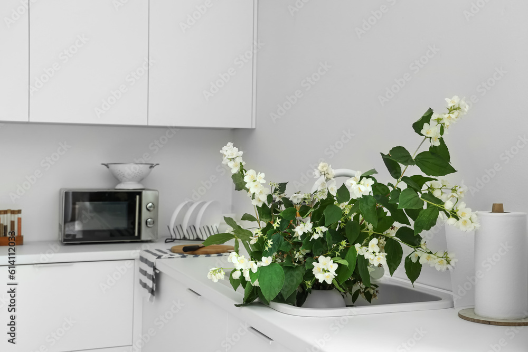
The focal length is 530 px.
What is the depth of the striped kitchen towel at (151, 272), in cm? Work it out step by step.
Edges: (149, 299), (228, 253)
True span parallel to the image plane ~ 35.9 cm
Span in the image = sqrt((228 - 149)**2 + (299 - 253)**2) = 91 px
Distance from the camera = focal length * true span / span in the image = 530 * 35.9 / 91 = 209.1 cm
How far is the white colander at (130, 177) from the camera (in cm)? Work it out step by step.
Edges: (101, 164), (158, 164)
True span parallel to the image plane ~ 27.2 cm
Span in the image = 158 - 101 = 57 px
Distance from the camera = focal length * true span / span in the image = 530 * 27.2 / 57 = 252.9 cm
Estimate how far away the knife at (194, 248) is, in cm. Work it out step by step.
Edges: (182, 249), (204, 246)
True span parallel to the image plane ~ 9.3 cm
Span in the image = sqrt((204 - 182)**2 + (249 - 246)**2) = 22 px
Distance from the camera = focal length * true span / span in the image = 530 * 9.3 / 22 = 224.0 cm
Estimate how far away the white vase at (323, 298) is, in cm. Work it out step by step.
Edges: (301, 305), (345, 304)
True span parallel to the image plane ~ 10.6 cm
Span in the image = sqrt((345 - 301)**2 + (305 - 304)**2) = 44 px
Distance from the camera = focal length * true span / span in the image = 530 * 10.6 / 44 = 127.7 cm
